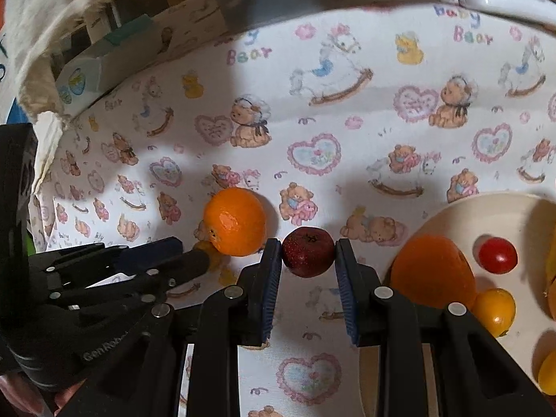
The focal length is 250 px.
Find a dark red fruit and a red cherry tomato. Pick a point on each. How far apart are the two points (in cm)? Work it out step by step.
Dark red fruit: at (308, 251), depth ≈ 11.3 cm
Red cherry tomato: at (497, 254), depth ≈ 11.1 cm
Gap in the image plane ≈ 11.5 cm
Depth gap = 11.3 − 11.1 = 0.2 cm
Distance = √(gap in the image plane² + depth gap²) = √(11.5² + 0.2²) = 11.5 cm
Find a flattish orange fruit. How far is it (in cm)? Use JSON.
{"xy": [432, 275], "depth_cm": 9.4}
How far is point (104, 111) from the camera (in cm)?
15.4
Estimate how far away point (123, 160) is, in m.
0.187
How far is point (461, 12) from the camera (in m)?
0.095
